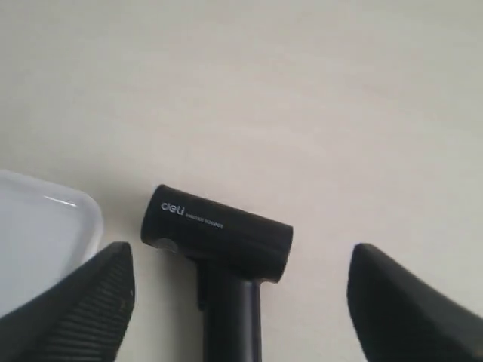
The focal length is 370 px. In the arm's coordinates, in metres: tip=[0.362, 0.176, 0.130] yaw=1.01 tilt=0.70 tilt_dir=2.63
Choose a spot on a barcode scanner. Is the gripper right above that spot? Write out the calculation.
Barcode scanner: at (238, 249)
Spot straight below the gripper: (242, 283)
Gap right in the picture: about -0.002 m
Gap up in the picture: about 0.018 m
Picture right, in the arm's axes = (cos(yaw), sin(yaw)) = (cos(1.01), sin(1.01)) = (0.532, 0.847)
Picture up, in the arm's axes = (-sin(yaw), cos(yaw)) = (-0.847, 0.532)
Move = gap right * picture right + gap up * picture up = -0.002 * (0.532, 0.847) + 0.018 * (-0.847, 0.532) = (-0.016, 0.008) m
Goal = tip + move = (0.362, 0.176) + (-0.016, 0.008) = (0.346, 0.184) m
Distance to move = sqrt((-0.016)^2 + 0.008^2) = 0.018 m
Lined up (within 0.02 m)? 0.018 < 0.02, so yes
